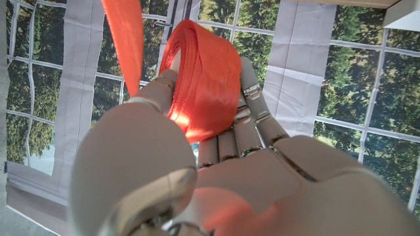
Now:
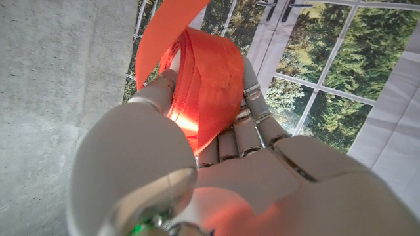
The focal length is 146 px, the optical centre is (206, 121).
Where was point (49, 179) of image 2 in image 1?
out of view
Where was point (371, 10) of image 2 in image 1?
[243, 33]
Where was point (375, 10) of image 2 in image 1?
[246, 34]
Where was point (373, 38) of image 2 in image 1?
[248, 55]
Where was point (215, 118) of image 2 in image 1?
moved
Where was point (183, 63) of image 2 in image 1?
moved
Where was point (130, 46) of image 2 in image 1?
[4, 70]
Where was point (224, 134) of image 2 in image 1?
moved
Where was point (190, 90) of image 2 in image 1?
moved
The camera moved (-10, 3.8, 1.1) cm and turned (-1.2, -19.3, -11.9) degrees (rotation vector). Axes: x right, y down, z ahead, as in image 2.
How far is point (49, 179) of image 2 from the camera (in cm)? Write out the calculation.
In image 1: out of view, so can't triangulate
Depth: about 76.8 cm
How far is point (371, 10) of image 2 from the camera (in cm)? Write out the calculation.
In image 1: (243, 33)
Lens distortion: small, but non-square pixels can throw off triangulation
Depth: about 34.8 cm
